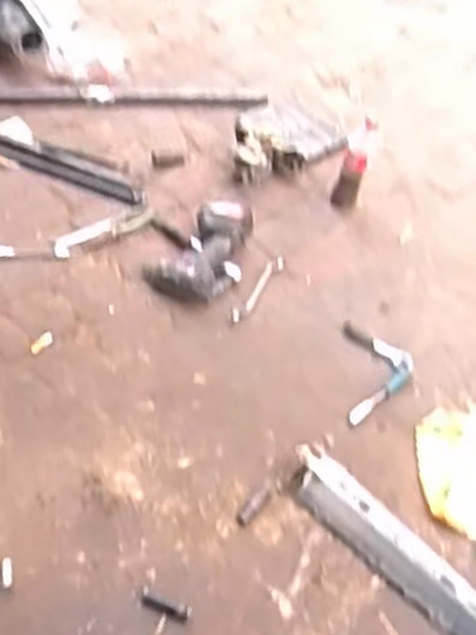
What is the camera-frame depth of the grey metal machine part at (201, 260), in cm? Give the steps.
Opposite edges: (250, 208), (166, 295)
Physical span across the line of sight ≈ 24.5 cm
Span in pixels = √((250 − 166)² + (295 − 208)²) = 121 px
Focal length ≈ 900 px
Depth = focal length × physical span / span in pixels = 900 × 24.5 / 121 = 182.2 cm
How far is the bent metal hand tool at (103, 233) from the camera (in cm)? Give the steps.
Opposite edges: (52, 251), (153, 211)
Physical span across the line of sight ≈ 23.0 cm
Span in pixels = √((153 − 52)² + (251 − 211)²) = 109 px
Depth = focal length × physical span / span in pixels = 900 × 23.0 / 109 = 189.9 cm
